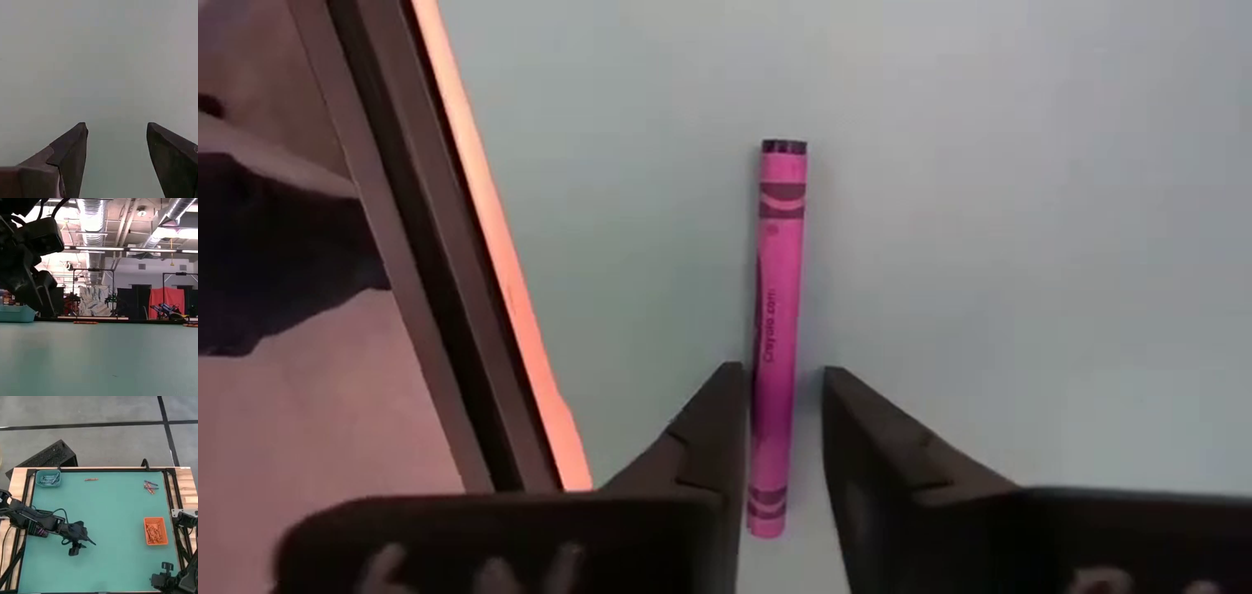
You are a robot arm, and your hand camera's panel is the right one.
Is the purple crayon at <773, 283> less than 1 cm from where the fingers end?
Nope.
